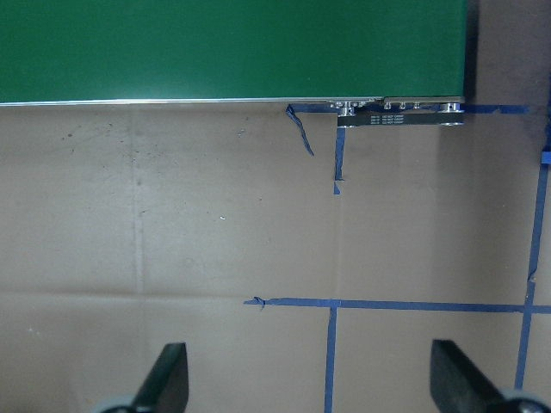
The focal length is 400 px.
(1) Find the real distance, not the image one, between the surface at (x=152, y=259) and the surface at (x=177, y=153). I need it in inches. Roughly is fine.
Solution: 5 in
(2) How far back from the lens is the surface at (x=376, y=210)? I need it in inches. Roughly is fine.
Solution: Roughly 19 in.
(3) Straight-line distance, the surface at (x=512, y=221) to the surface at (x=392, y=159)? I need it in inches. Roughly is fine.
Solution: Best guess: 6 in.
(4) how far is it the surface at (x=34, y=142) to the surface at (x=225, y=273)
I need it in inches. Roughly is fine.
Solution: The distance is about 11 in.
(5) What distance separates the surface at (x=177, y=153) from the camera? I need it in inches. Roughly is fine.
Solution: Somewhere near 19 in.
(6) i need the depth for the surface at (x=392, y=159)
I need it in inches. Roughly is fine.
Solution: It's 19 in away.
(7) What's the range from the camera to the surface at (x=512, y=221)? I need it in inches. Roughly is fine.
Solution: It's about 19 in away.
